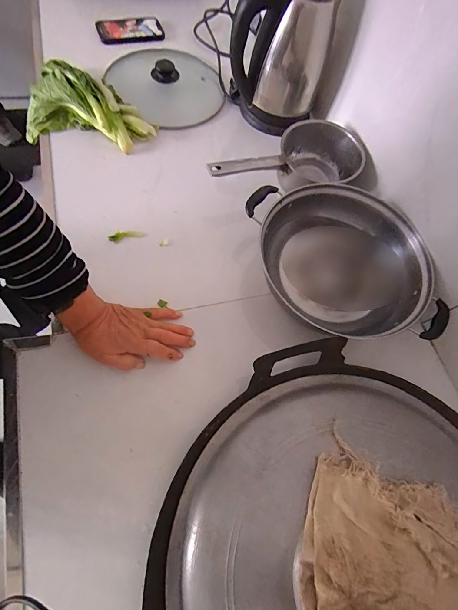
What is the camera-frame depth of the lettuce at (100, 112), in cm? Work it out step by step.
Opposite edges: (26, 130), (157, 130)
Physical size across the view ≈ 25.5 cm
Size in the image = 157 - 26 = 131 px
Focal length ≈ 310 px
Depth = focal length · physical size / size in the image = 310 · 25.5 / 131 = 60.3 cm
